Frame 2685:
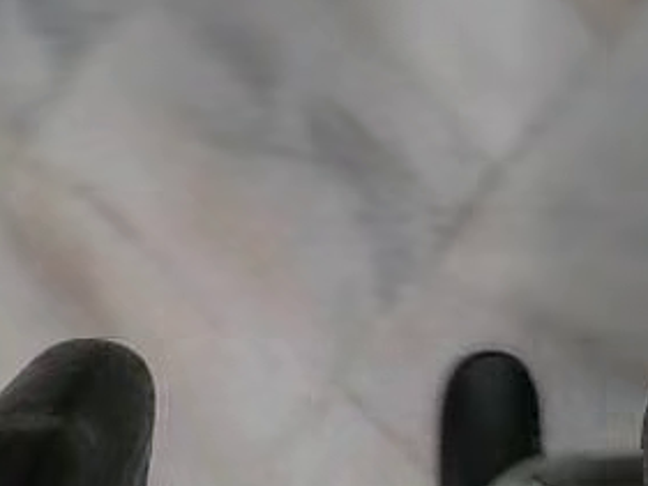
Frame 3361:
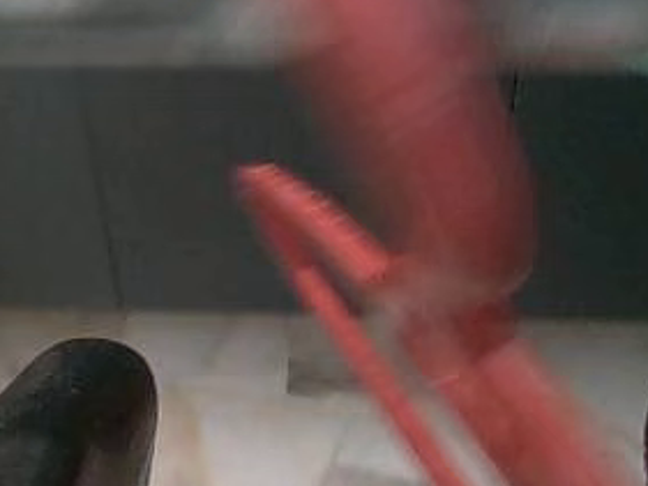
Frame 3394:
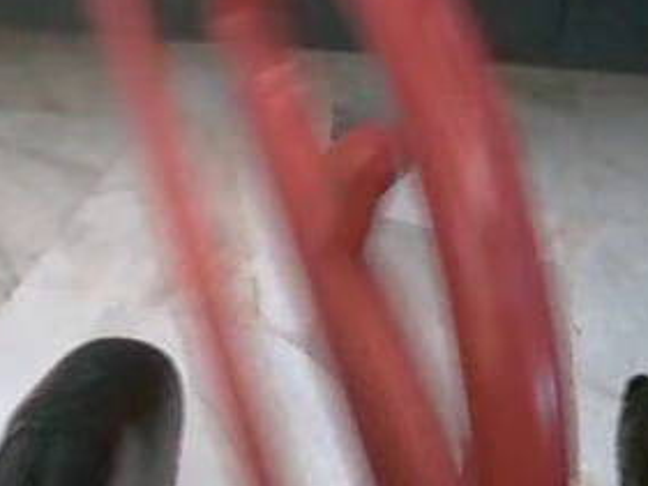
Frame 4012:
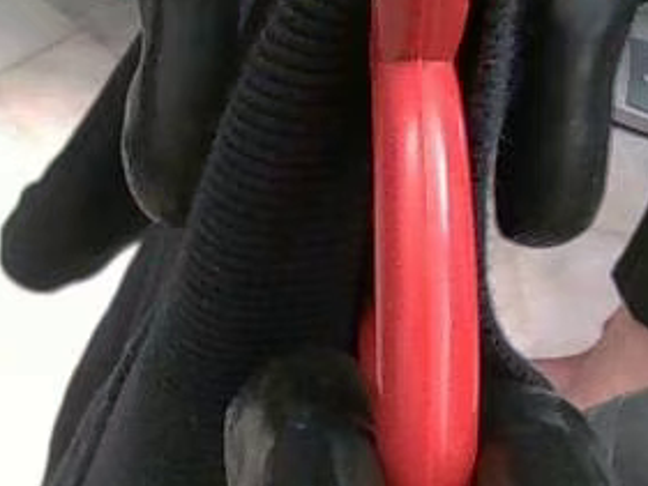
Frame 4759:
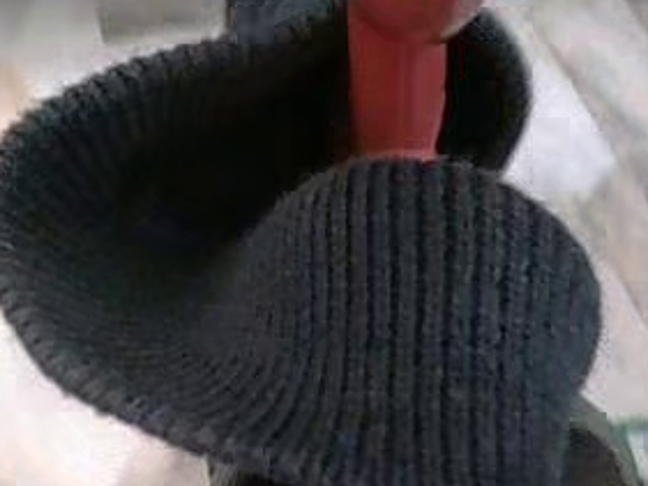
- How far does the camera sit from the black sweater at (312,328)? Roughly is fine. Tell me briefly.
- Roughly 6 cm.
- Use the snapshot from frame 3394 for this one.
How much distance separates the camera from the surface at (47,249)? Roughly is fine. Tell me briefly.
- It's about 105 cm away.
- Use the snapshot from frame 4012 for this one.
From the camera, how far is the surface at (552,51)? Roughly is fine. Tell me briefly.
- I'd say 11 cm.
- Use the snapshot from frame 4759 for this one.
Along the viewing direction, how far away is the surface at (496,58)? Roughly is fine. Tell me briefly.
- Maybe 8 cm.
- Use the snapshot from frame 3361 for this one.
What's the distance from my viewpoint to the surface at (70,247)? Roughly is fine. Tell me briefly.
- About 94 cm.
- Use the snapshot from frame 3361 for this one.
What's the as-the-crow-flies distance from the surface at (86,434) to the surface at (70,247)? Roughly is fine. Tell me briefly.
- About 90 cm apart.
